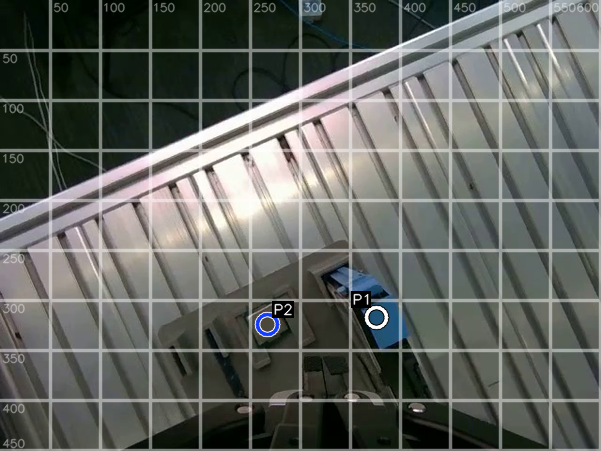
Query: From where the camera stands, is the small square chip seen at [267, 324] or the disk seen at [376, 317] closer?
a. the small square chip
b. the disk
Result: b.
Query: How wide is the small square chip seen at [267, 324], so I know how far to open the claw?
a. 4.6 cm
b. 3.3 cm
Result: b.
